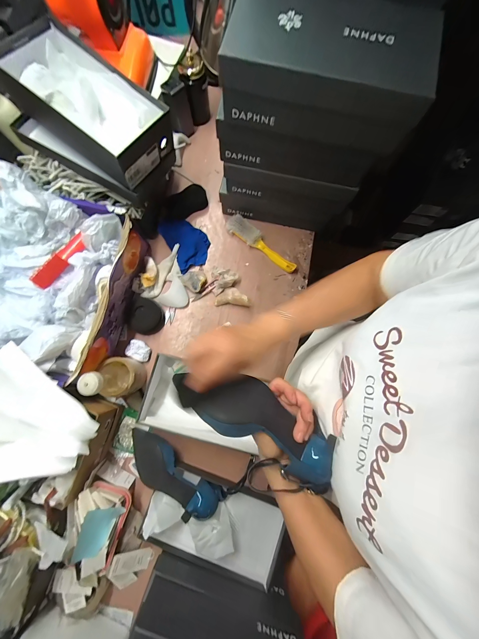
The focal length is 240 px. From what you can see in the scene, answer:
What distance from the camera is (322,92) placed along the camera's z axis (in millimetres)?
332

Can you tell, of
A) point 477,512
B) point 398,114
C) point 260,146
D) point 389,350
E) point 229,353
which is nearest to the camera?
point 477,512

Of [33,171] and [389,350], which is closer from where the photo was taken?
[389,350]

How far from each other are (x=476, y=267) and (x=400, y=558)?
9.33 inches

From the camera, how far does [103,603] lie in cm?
52.8

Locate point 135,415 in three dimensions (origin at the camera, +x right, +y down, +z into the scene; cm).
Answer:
(-25.8, 23.9, 59.0)

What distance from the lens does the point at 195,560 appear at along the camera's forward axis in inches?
20.16

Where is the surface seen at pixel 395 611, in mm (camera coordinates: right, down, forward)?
(136, 255, 207)

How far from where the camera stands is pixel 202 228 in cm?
69.4

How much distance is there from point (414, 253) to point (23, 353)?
667 millimetres

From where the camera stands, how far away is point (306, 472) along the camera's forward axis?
12.61 inches

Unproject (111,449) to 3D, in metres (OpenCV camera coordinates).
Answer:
(-0.313, 0.319, 0.581)

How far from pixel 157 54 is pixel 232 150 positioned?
44.8 centimetres

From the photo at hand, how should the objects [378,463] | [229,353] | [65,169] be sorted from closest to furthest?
[378,463], [229,353], [65,169]

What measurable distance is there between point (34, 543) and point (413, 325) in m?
0.736

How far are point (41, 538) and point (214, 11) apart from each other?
1.263 meters

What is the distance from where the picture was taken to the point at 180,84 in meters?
0.612

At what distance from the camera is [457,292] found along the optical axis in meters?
0.204

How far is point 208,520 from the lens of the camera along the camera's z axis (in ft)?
1.705

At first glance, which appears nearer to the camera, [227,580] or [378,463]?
[378,463]

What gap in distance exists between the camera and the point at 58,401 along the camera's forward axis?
1.534ft

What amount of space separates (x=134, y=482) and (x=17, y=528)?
0.676ft

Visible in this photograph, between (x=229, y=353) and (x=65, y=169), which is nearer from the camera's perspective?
(x=229, y=353)
